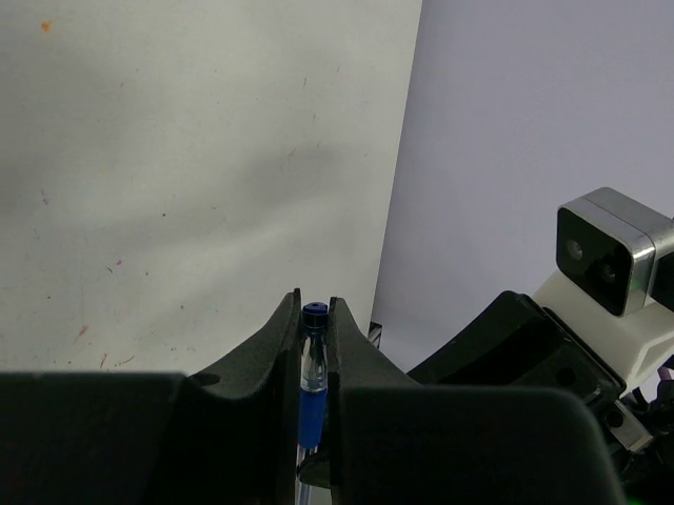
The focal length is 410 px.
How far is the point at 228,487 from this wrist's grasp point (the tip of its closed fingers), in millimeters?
105

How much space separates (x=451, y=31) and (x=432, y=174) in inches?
8.40

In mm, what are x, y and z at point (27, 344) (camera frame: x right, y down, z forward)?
(-153, 45, 203)

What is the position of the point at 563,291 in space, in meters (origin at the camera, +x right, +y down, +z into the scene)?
(0.108, 0.017, 0.194)

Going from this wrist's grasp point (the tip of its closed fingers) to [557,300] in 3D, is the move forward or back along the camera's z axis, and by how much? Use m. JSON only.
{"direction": "forward", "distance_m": 0.047}

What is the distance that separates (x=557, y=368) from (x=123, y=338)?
0.24 metres

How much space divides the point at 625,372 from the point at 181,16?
0.937 ft

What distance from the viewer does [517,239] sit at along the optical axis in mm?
647

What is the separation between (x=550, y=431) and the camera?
32 millimetres

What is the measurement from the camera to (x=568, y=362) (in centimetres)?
16.5

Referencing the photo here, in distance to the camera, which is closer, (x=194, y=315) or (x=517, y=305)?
(x=517, y=305)

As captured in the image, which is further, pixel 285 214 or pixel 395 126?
pixel 395 126

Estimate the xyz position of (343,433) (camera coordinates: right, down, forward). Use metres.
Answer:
(0.001, 0.014, 0.032)

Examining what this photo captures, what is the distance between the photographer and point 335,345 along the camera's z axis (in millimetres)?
97

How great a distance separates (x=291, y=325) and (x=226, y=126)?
0.716 feet

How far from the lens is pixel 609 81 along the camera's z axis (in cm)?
54.5

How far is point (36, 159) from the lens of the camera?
18.5 centimetres

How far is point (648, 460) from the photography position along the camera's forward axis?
8.05 inches

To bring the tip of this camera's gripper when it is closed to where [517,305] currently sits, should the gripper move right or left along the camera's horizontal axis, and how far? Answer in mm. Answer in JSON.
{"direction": "right", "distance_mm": 90}

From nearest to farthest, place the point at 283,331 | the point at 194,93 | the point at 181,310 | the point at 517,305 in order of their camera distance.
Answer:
the point at 283,331
the point at 517,305
the point at 194,93
the point at 181,310

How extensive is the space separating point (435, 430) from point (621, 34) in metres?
0.68

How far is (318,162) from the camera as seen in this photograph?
16.50 inches

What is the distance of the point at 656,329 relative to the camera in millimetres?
164

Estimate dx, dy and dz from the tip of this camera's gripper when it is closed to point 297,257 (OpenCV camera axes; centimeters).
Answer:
(-3.4, -1.6, 28.2)

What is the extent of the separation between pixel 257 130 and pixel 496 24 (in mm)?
457

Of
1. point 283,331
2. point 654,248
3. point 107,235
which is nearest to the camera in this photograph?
point 283,331

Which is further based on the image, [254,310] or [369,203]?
[369,203]
